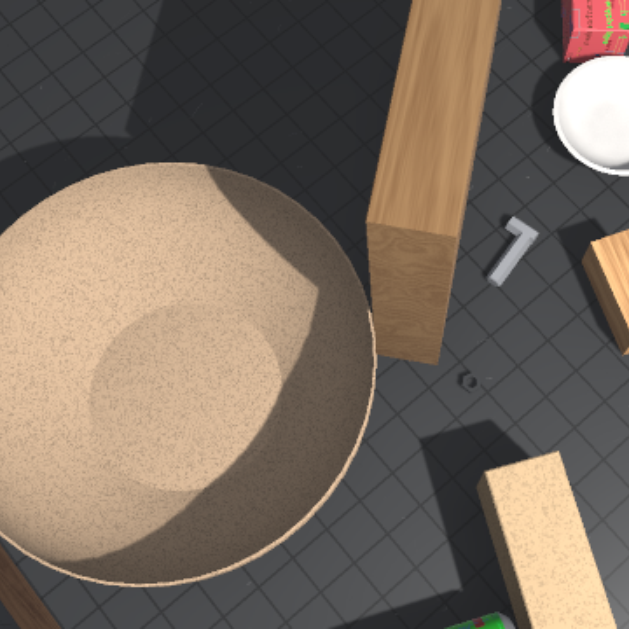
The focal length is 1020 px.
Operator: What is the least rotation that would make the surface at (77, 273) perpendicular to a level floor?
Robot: approx. 44°
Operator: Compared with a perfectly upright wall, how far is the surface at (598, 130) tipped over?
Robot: approx. 90°
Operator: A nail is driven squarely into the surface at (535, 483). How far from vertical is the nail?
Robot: approx. 0°
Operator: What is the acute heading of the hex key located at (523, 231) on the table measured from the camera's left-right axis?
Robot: approx. 53°
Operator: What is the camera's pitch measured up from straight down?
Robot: approx. 18°
